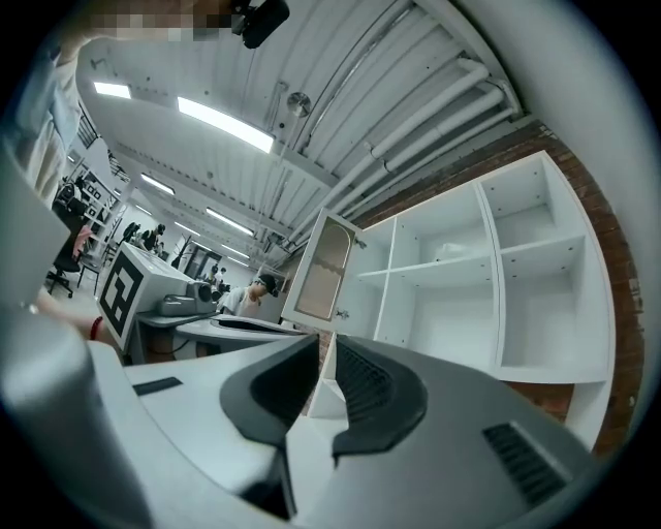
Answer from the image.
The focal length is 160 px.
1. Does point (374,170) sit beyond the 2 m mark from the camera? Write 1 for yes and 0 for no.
0
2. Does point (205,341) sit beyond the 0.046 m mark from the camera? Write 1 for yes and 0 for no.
1
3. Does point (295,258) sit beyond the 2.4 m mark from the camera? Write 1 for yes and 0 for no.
1
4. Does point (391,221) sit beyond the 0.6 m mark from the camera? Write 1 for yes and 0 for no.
1
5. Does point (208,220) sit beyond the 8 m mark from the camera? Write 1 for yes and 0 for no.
0
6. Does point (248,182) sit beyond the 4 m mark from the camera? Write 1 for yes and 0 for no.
0
